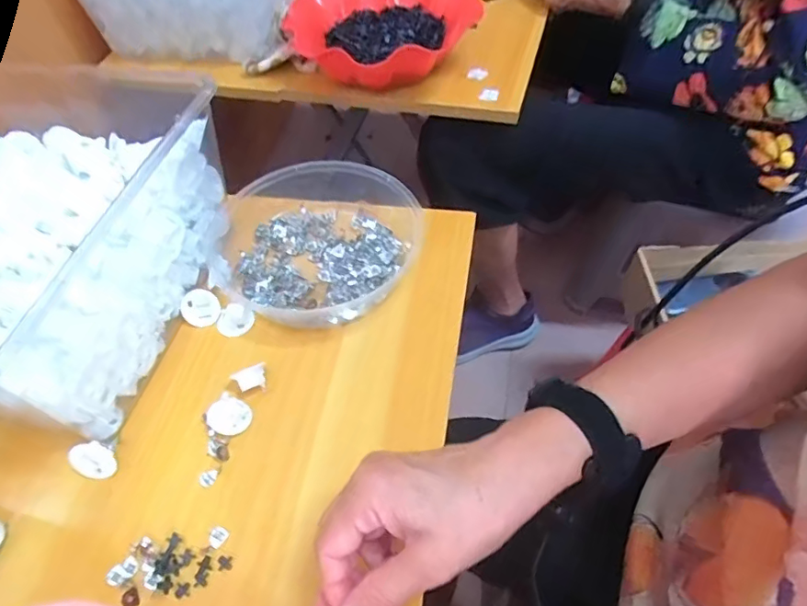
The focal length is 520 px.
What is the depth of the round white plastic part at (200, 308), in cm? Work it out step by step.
Edges: (179, 309), (221, 309)
Physical size ≈ 3.7 cm
Apparent size = 221 − 179 = 42 px
Distance from the camera = focal length × physical size ÷ apparent size = 520 × 3.7 ÷ 42 = 45.8 cm
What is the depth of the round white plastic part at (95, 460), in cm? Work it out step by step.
Edges: (67, 460), (117, 460)
Physical size ≈ 3.7 cm
Apparent size = 117 − 67 = 50 px
Distance from the camera = focal length × physical size ÷ apparent size = 520 × 3.7 ÷ 50 = 38.5 cm
